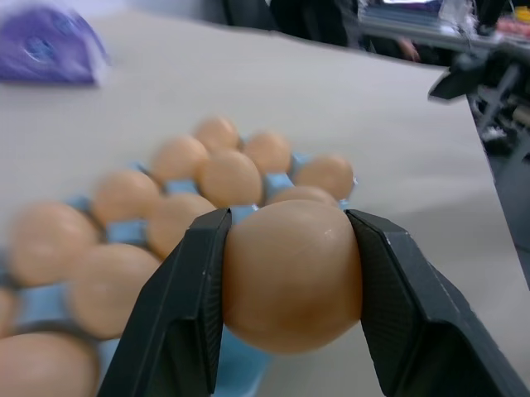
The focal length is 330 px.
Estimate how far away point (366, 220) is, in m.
0.087
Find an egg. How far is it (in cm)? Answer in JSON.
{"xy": [291, 275], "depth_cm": 7.9}
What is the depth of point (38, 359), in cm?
11.2
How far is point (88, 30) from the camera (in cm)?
40.4
